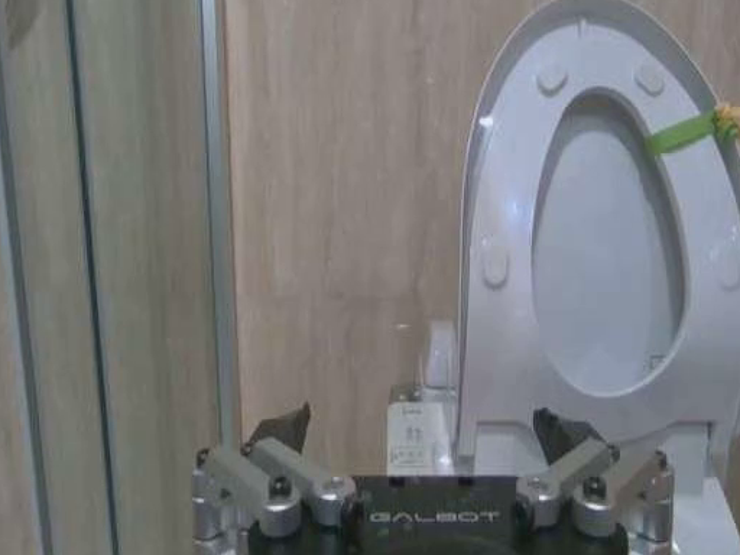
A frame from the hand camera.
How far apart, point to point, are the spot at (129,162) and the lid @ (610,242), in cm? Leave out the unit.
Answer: 67.6
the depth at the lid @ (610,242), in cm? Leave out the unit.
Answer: 62.9
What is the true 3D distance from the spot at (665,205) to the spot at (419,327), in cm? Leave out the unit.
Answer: 48.2
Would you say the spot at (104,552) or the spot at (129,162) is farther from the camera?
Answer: spot at (129,162)
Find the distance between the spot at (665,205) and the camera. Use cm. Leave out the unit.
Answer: 60.4
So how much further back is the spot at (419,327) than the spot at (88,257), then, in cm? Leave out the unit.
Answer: 35.9
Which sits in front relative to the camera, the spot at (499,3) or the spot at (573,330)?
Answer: spot at (573,330)
